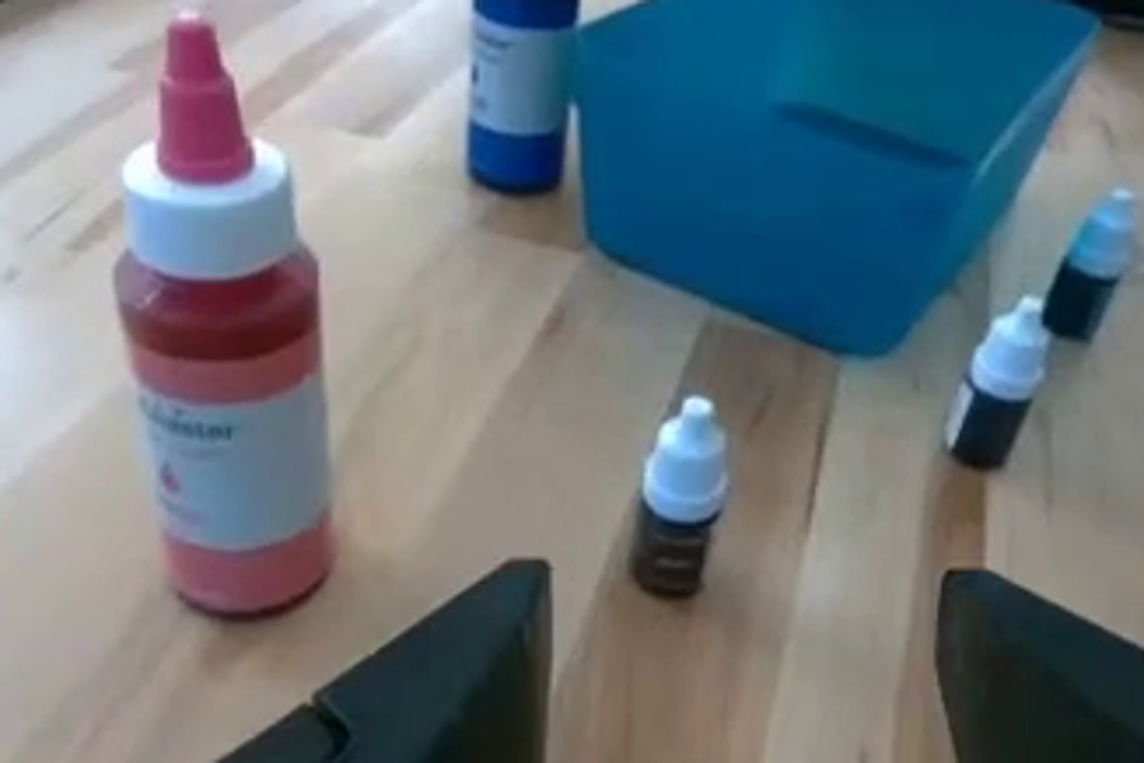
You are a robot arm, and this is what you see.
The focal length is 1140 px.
Measured side to side, is the red-capped small plastic bottle located at x=215, y=264 larger than 1 centimeter? (yes/no)
Yes

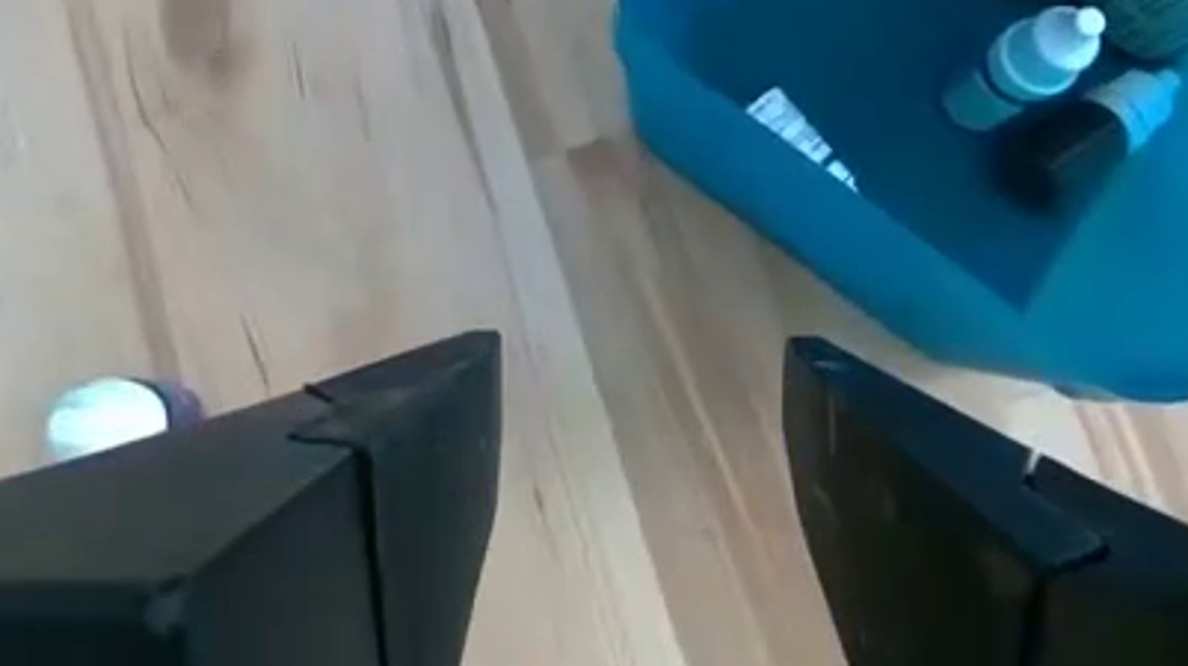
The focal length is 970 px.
Measured side to side, is the small bottle located at x=1041, y=54 larger than 4 centimeters? (yes/no)
No

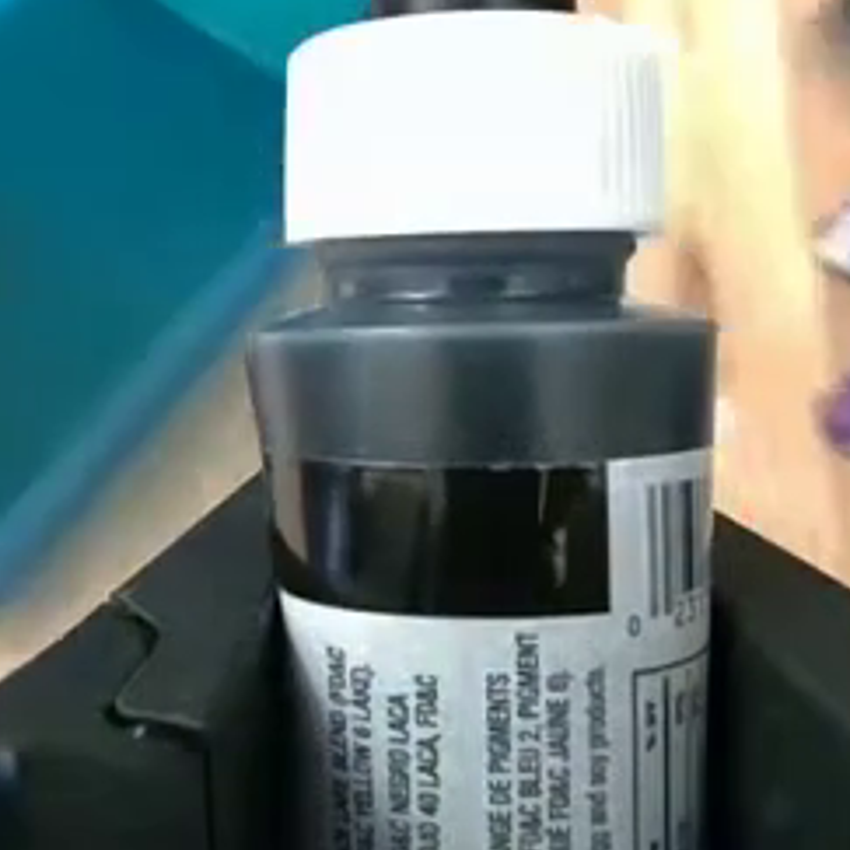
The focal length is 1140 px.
Measured side to side, is the white cap located at x=477, y=120 larger than 3 centimeters? (yes/no)
No

